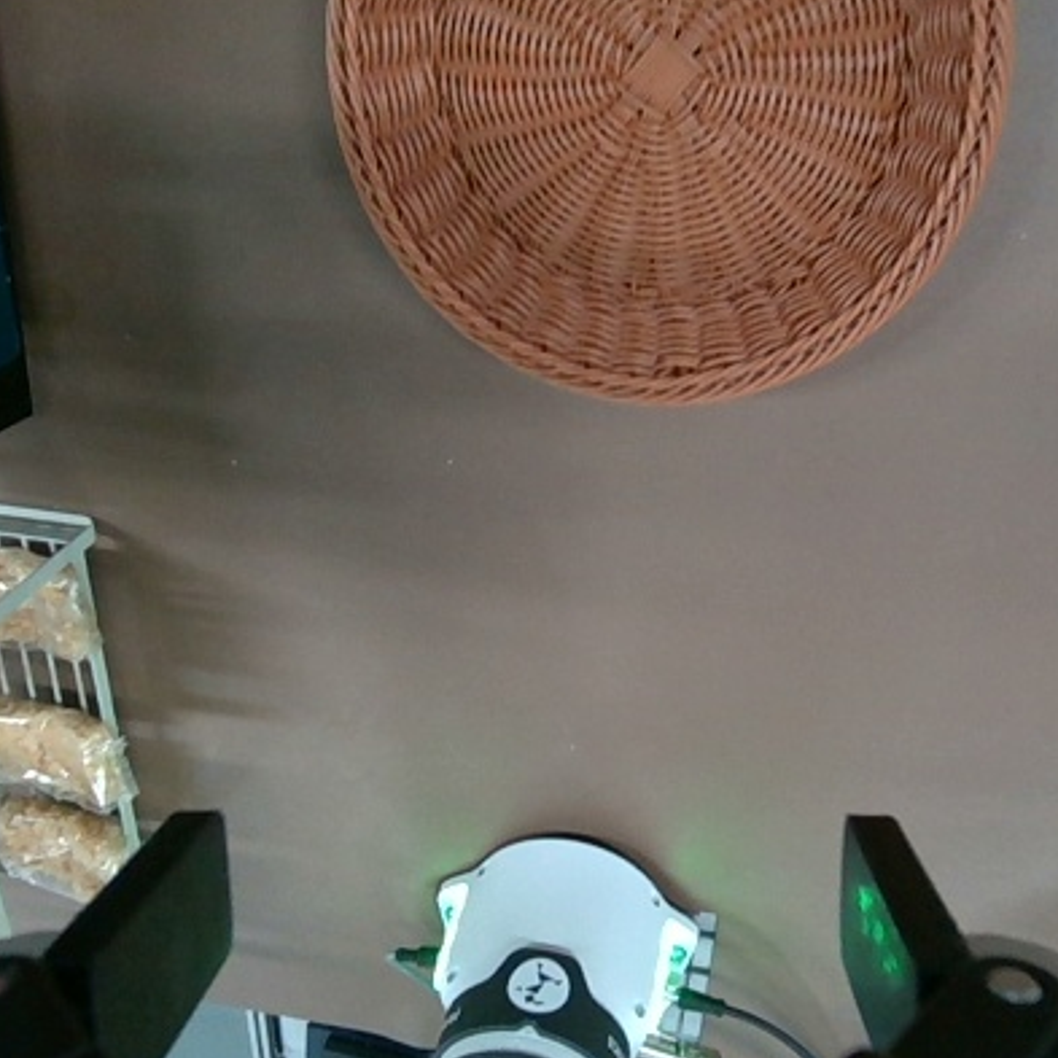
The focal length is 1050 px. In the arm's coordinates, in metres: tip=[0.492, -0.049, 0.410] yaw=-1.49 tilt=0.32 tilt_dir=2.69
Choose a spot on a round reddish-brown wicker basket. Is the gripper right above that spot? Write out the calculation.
Round reddish-brown wicker basket: at (671, 90)
Spot straight below the gripper: (720, 266)
Offset right in the image ≈ -0.025 m
Offset up in the image ≈ 0.082 m
Image right, in the arm's axes = (cos(yaw), sin(yaw)) = (cos(-1.49), sin(-1.49)) = (0.081, -0.997)
Image up, in the arm's axes = (-sin(yaw), cos(yaw)) = (0.997, 0.081)
Move = offset right * image right + offset up * image up = -0.025 * (0.081, -0.997) + 0.082 * (0.997, 0.081) = (0.080, 0.032) m
New position = tip + move = (0.492, -0.049) + (0.080, 0.032) = (0.572, -0.017) m
Length of the move = sqrt(0.080^2 + 0.032^2) = 0.086 m
Lined up (within 0.02 m)? 0.086 >= 0.02, so no
